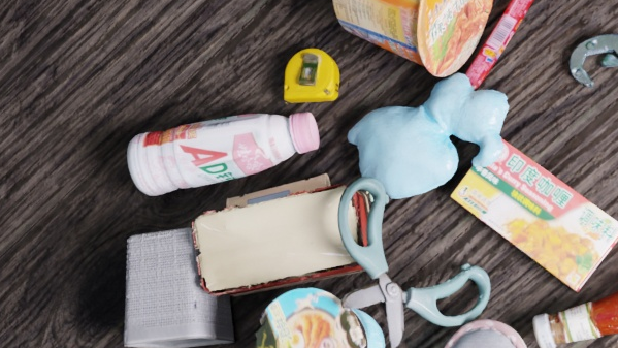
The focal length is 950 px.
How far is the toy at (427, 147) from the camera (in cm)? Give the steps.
Edges: (359, 171), (508, 103)
True span ≈ 16.2 cm
Span in the image = √((508 − 359)² + (171 − 103)²) = 164 px
Distance = focal length × true span ÷ span in the image = 950 × 16.2 ÷ 164 = 93.8 cm
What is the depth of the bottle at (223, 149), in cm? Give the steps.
Edges: (127, 168), (318, 128)
True span ≈ 20.5 cm
Span in the image = √((318 − 127)² + (168 − 128)²) = 195 px
Distance = focal length × true span ÷ span in the image = 950 × 20.5 ÷ 195 = 99.9 cm
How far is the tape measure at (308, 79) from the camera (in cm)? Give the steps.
Edges: (283, 76), (340, 76)
True span ≈ 6.0 cm
Span in the image = 340 − 283 = 57 px
Distance = focal length × true span ÷ span in the image = 950 × 6.0 ÷ 57 = 100.0 cm
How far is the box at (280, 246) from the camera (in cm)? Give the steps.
Edges: (196, 257), (366, 226)
True span ≈ 17.2 cm
Span in the image = √((366 − 196)² + (257 − 226)²) = 173 px
Distance = focal length × true span ÷ span in the image = 950 × 17.2 ÷ 173 = 94.5 cm
